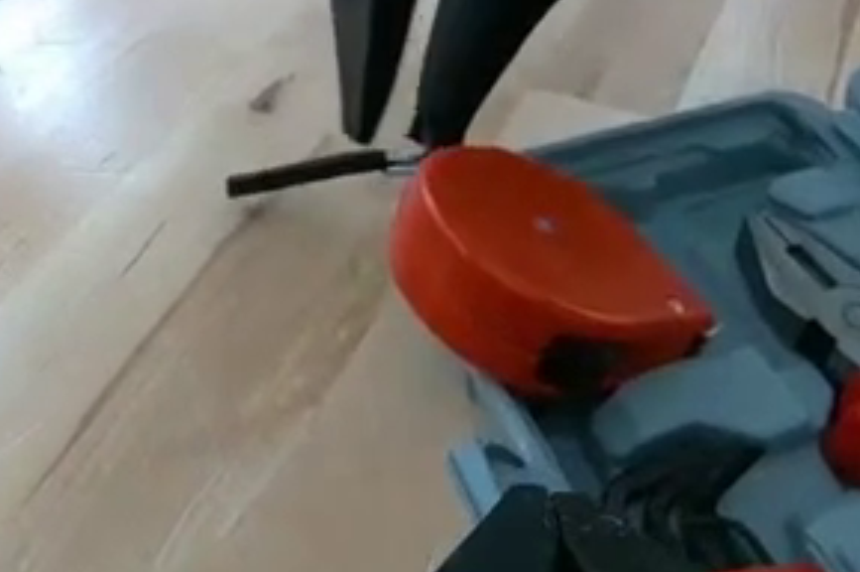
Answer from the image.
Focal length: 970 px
Quick check: the red round tape measure at (540,284) wider than 3 in? (yes/no)
Answer:
no
